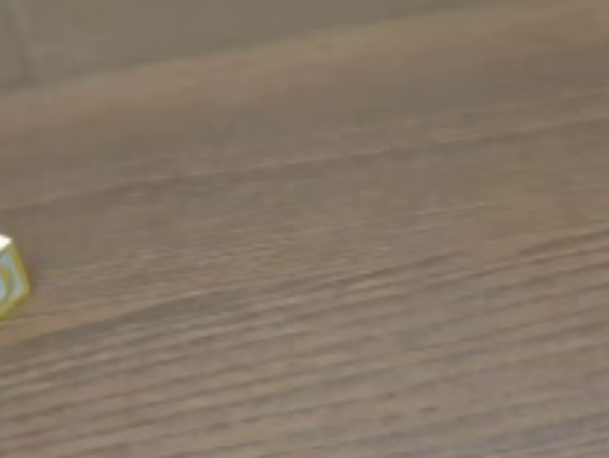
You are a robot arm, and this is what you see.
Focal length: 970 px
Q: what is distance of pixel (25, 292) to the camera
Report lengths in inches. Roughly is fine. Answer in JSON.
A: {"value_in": 17}
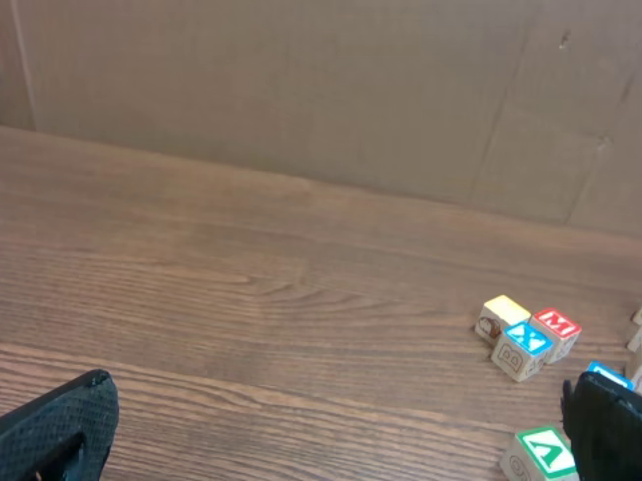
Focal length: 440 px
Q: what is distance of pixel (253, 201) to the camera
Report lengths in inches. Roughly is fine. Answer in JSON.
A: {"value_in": 21}
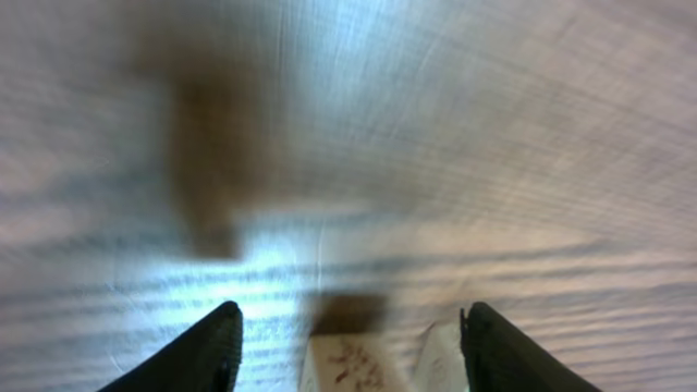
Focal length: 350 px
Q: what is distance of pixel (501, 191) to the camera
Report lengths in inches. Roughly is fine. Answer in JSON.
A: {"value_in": 5}
